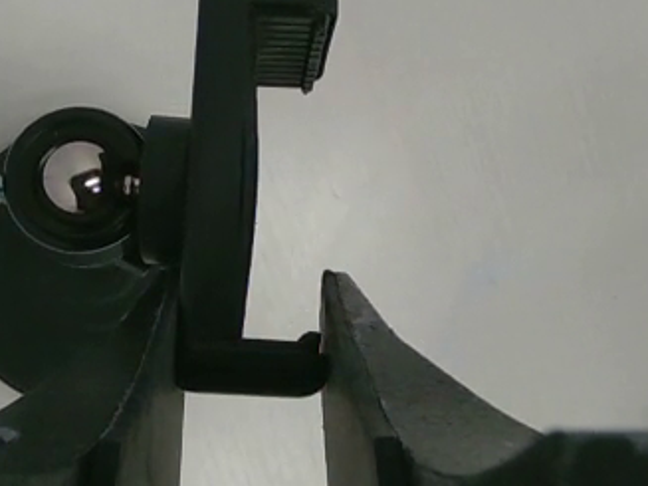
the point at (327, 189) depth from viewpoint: 14 inches
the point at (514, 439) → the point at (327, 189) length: 11 inches
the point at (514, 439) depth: 3 inches
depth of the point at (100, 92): 12 inches
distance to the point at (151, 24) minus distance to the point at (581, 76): -3 inches
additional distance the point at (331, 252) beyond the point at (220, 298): 9 inches
